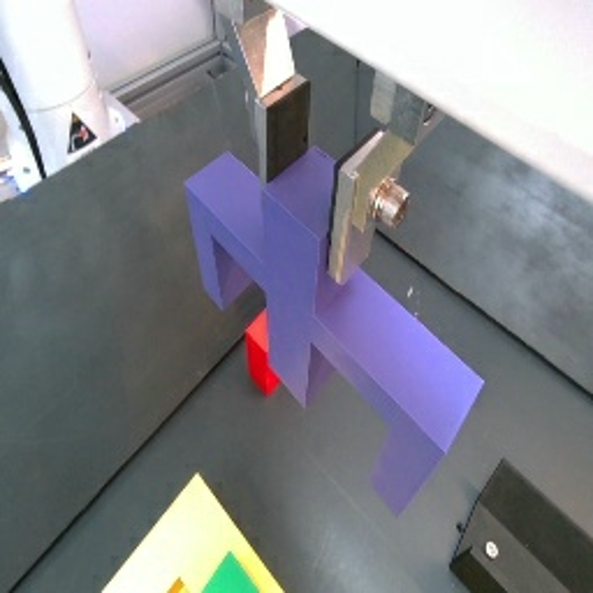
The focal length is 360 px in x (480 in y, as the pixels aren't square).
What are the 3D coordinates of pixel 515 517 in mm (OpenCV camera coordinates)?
(210, 153, 334)

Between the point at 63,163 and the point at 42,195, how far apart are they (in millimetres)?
150

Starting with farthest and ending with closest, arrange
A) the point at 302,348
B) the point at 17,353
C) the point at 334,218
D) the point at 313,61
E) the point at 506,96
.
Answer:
the point at 313,61 > the point at 17,353 > the point at 302,348 > the point at 334,218 > the point at 506,96

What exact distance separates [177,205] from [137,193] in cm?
4.0

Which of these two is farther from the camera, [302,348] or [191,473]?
[191,473]

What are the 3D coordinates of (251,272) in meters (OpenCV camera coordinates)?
(-0.020, -0.011, 0.194)

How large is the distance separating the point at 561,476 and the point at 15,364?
20.75 inches

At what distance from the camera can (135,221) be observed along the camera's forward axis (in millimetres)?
362

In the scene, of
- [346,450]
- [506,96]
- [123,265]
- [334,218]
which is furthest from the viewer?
[346,450]

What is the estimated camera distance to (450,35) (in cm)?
6.5

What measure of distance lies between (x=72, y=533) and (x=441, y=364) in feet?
1.14

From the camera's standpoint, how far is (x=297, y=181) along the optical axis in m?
0.15

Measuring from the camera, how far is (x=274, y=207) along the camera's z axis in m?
0.15

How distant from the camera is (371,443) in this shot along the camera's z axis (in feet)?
1.25

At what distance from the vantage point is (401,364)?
154 millimetres

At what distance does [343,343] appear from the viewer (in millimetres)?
159

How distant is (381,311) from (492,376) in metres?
0.33

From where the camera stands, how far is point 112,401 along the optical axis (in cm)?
34.8

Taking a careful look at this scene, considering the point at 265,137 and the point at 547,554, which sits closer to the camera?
the point at 265,137

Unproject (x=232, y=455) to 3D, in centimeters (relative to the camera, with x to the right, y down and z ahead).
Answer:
(-5.8, 12.0, 37.2)

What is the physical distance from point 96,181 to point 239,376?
0.21 metres

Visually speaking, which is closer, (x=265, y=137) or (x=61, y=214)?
(x=265, y=137)

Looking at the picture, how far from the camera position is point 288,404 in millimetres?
401
